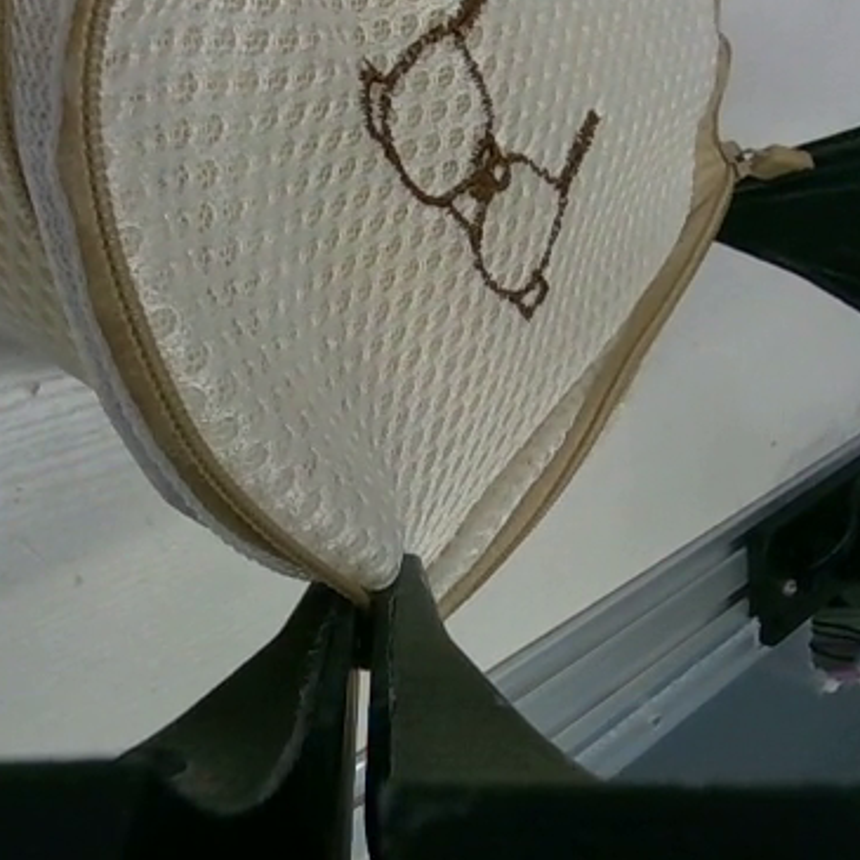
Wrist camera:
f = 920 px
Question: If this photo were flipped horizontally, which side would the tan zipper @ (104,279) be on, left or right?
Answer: Right.

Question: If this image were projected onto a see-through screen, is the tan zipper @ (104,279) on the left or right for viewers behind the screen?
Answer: Right.

